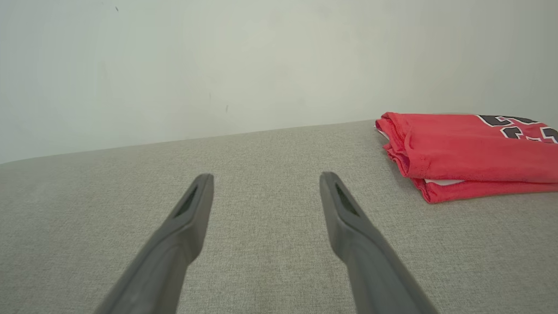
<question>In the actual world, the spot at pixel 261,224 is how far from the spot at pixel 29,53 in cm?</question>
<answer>about 74.4 centimetres</answer>
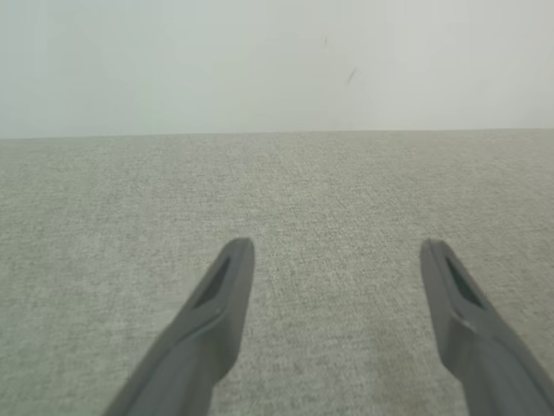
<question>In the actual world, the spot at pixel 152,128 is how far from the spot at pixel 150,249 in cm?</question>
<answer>about 33.4 centimetres</answer>
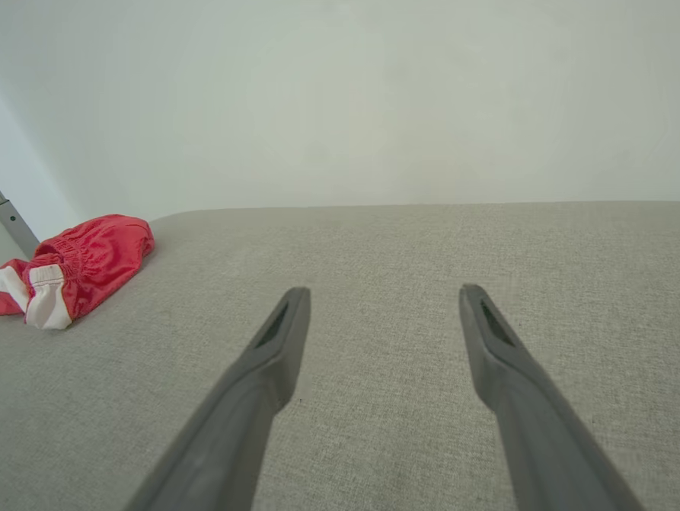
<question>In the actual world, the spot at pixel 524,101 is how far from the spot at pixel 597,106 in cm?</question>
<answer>about 9.5 centimetres</answer>
